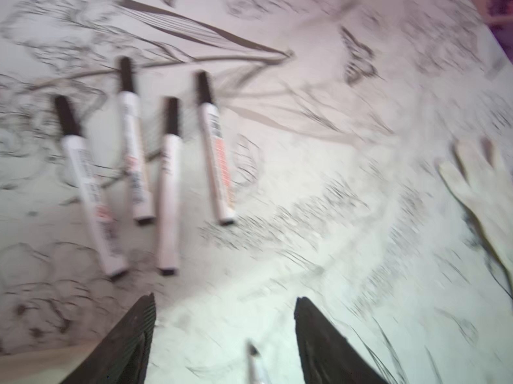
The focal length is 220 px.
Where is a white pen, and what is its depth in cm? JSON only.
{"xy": [98, 215], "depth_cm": 16.4}
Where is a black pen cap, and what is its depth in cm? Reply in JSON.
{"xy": [71, 127], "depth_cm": 16.7}
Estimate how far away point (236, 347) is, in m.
0.165
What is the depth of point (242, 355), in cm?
16.5
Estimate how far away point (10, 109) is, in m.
0.167
